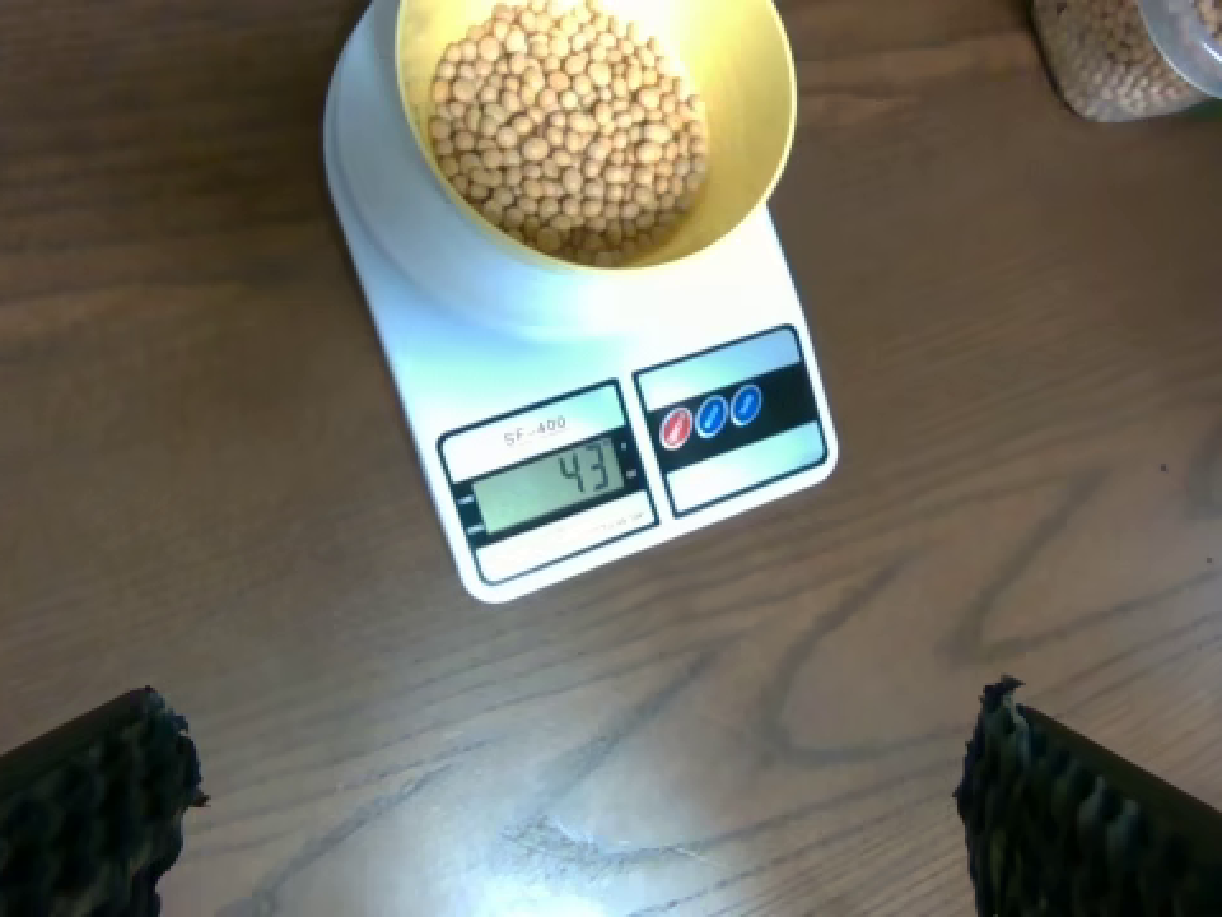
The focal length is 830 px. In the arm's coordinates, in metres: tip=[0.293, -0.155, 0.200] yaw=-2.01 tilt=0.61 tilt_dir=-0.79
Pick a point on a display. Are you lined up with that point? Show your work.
Display: pixel (574, 475)
Spot straight below the gripper: (443, 616)
Gap right in the image ≈ 0.043 m
Gap up in the image ≈ 0.050 m
Image right, in the arm's axes = (cos(yaw), sin(yaw)) = (cos(-2.01), sin(-2.01)) = (-0.425, -0.905)
Image up, in the arm's axes = (-sin(yaw), cos(yaw)) = (0.905, -0.425)
Move = gap right · image right + gap up · image up = 0.043 · (-0.425, -0.905) + 0.050 · (0.905, -0.425) = (0.027, -0.060) m
New position = tip + move = (0.293, -0.155) + (0.027, -0.060) = (0.320, -0.215) m
Distance to move = √(0.027² + (-0.060)²) = 0.066 m
Lined up (within 0.02 m)? 0.066 ≥ 0.02, so no
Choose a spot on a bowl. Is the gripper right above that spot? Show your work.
Bowl: pixel (739, 52)
Spot straight below the gripper: (443, 616)
Gap right in the image ≈ 0.082 m
Gap up in the image ≈ 0.182 m
Image right, in the arm's axes = (cos(yaw), sin(yaw)) = (cos(-2.01), sin(-2.01)) = (-0.425, -0.905)
Image up, in the arm's axes = (-sin(yaw), cos(yaw)) = (0.905, -0.425)
Move = gap right · image right + gap up · image up = 0.082 · (-0.425, -0.905) + 0.182 · (0.905, -0.425) = (0.130, -0.152) m
New position = tip + move = (0.293, -0.155) + (0.130, -0.152) = (0.423, -0.307) m
Distance to move = √(0.130² + (-0.152)²) = 0.200 m
Lined up (within 0.02 m)? 0.200 ≥ 0.02, so no
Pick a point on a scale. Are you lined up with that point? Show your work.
Scale: pixel (614, 431)
Spot straight below the gripper: (443, 616)
Gap right in the image ≈ 0.056 m
Gap up in the image ≈ 0.066 m
Image right, in the arm's axes = (cos(yaw), sin(yaw)) = (cos(-2.01), sin(-2.01)) = (-0.425, -0.905)
Image up, in the arm's axes = (-sin(yaw), cos(yaw)) = (0.905, -0.425)
Move = gap right · image right + gap up · image up = 0.056 · (-0.425, -0.905) + 0.066 · (0.905, -0.425) = (0.036, -0.079) m
New position = tip + move = (0.293, -0.155) + (0.036, -0.079) = (0.329, -0.234) m
Distance to move = √(0.036² + (-0.079)²) = 0.087 m
Lined up (within 0.02 m)? 0.087 ≥ 0.02, so no
